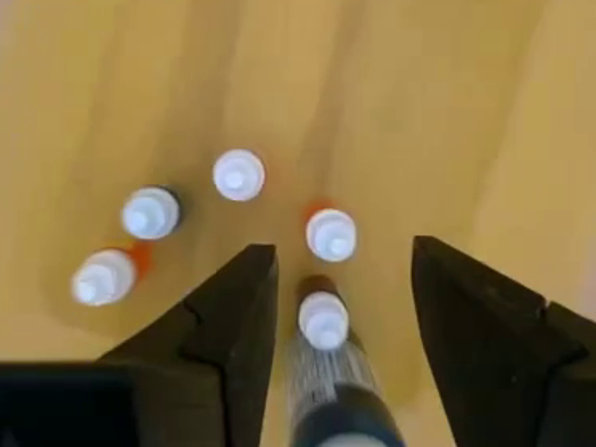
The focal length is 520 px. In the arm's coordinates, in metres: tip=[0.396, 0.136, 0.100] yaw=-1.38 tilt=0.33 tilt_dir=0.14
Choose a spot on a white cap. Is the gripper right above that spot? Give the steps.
White cap: pixel (237, 172)
Going straight down, the gripper lands at: (324, 216)
Offset right in the image ≈ -0.029 m
Offset up in the image ≈ 0.015 m
Image right, in the arm's axes = (cos(yaw), sin(yaw)) = (cos(-1.38), sin(-1.38)) = (0.190, -0.982)
Image up, in the arm's axes = (-sin(yaw), cos(yaw)) = (0.982, 0.190)
Move = offset right × image right + offset up × image up = -0.029 × (0.190, -0.982) + 0.015 × (0.982, 0.190) = (0.009, 0.031) m
Goal = tip + move = (0.396, 0.136) + (0.009, 0.031) = (0.405, 0.167) m
Length of the move = √(0.009² + 0.031²) = 0.032 m
Lined up (within 0.02 m)? 0.032 ≥ 0.02, so no
